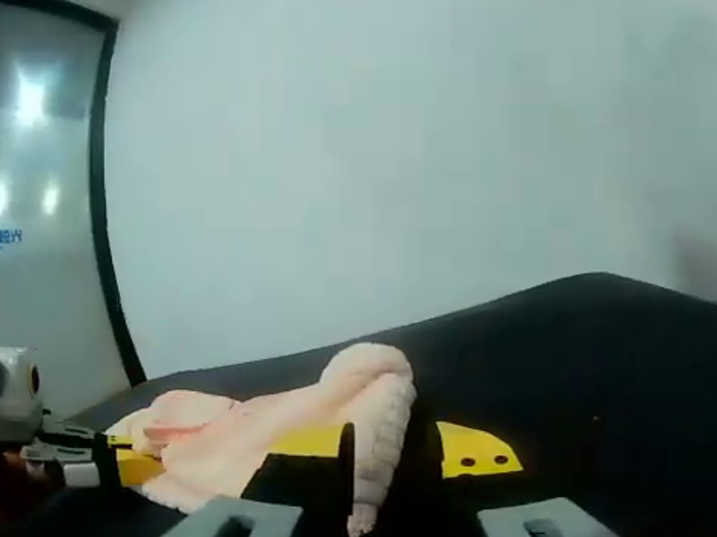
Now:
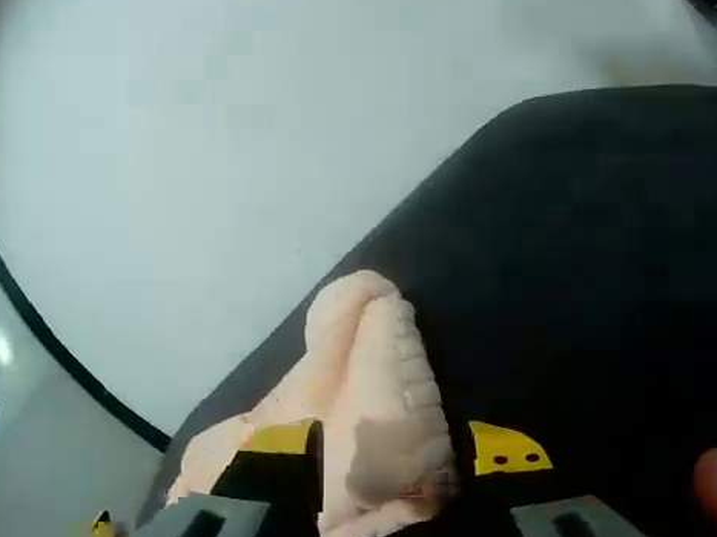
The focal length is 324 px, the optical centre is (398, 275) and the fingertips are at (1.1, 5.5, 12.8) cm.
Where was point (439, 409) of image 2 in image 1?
[392, 470]
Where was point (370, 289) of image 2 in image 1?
[392, 364]
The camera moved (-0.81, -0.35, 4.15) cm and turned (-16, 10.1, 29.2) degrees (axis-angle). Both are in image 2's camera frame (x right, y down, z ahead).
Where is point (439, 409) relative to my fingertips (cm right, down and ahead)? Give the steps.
In image 1: (392, 470)
Lens distortion: too large to triangulate
Depth: about 13.0 cm
Right of the camera: about 1.8 cm
Down from the camera: about 5.8 cm
Offset = (right, down, depth) - fingertips = (1.8, 5.8, 13.0) - (1.1, 5.5, 12.8) = (0.7, 0.3, 0.2) cm
If I closed now, would that point be between the fingertips? yes
